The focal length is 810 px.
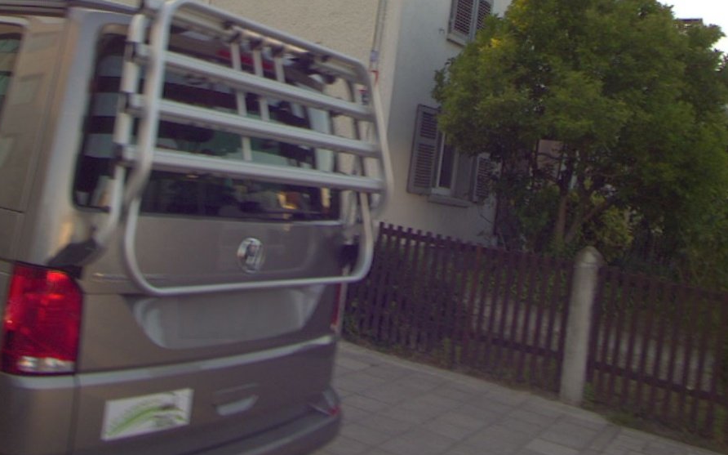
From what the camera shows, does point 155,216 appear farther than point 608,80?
No

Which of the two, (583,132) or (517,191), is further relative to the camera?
(517,191)

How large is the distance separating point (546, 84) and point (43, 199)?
9.10 meters

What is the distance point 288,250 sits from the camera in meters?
3.15

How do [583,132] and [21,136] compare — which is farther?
[583,132]

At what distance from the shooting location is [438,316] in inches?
282

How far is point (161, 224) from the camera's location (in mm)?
2612

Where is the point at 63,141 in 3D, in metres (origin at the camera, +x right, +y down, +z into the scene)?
(-0.91, -0.25, 2.35)

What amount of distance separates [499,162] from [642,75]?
2.88m

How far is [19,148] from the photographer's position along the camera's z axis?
92.8 inches

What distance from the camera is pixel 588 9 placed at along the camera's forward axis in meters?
10.4

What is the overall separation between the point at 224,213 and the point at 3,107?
0.82 metres

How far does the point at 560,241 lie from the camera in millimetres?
11731

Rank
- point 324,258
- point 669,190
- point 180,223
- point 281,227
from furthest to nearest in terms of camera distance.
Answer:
point 669,190 > point 324,258 > point 281,227 > point 180,223

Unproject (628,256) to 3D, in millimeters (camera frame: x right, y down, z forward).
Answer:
(4249, 430, 13588)

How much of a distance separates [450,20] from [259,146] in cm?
1088

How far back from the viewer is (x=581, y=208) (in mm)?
11769

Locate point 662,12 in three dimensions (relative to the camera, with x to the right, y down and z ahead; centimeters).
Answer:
(354, -249, 978)

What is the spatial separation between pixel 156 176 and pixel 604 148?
8.84 metres

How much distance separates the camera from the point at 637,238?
15.3 meters

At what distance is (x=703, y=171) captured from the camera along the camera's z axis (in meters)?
9.94

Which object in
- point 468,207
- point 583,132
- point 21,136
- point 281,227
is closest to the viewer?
point 21,136

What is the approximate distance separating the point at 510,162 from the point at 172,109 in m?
10.9
